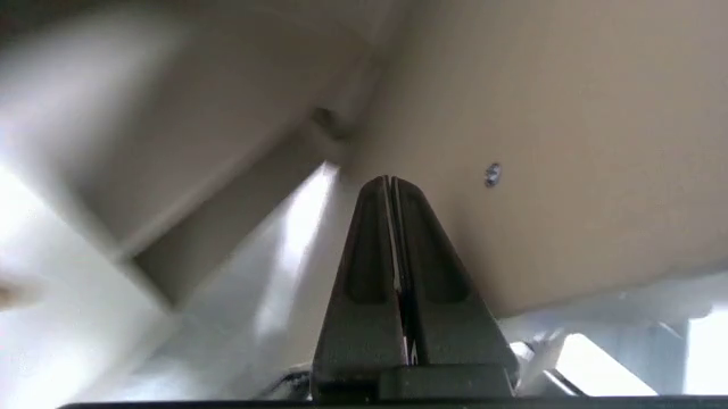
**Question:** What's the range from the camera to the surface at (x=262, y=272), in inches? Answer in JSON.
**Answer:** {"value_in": 28.7}

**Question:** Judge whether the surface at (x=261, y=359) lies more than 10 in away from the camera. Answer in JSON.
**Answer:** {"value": true}

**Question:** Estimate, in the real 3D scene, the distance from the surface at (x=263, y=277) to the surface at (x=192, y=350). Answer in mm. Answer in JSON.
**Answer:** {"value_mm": 173}

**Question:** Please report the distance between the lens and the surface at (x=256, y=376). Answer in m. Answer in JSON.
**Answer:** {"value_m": 0.647}

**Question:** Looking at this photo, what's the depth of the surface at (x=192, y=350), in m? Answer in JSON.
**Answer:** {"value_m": 0.637}

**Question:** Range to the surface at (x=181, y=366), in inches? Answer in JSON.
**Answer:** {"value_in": 24.5}

